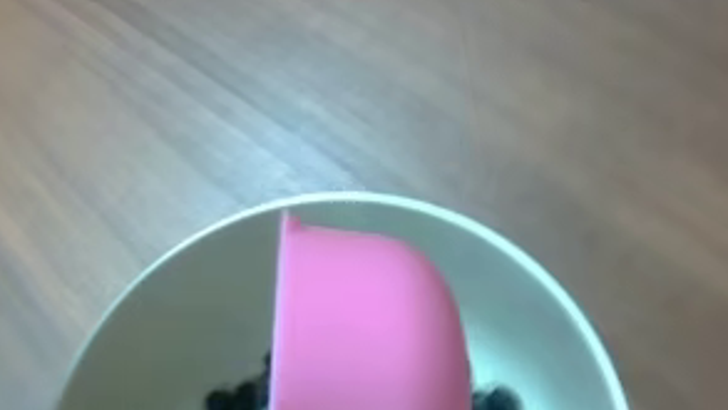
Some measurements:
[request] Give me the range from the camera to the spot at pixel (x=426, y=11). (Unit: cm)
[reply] Close to 41.4 centimetres.
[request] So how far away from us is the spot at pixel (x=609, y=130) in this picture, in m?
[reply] It's 0.358 metres away.
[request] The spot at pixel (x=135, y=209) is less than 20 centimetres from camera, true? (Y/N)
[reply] N
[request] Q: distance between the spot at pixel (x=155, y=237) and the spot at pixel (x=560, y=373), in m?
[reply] About 0.220 metres.
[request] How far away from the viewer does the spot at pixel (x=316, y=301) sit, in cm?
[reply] Roughly 12.9 centimetres from the viewpoint.
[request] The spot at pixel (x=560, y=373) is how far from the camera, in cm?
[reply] 23.1 centimetres.
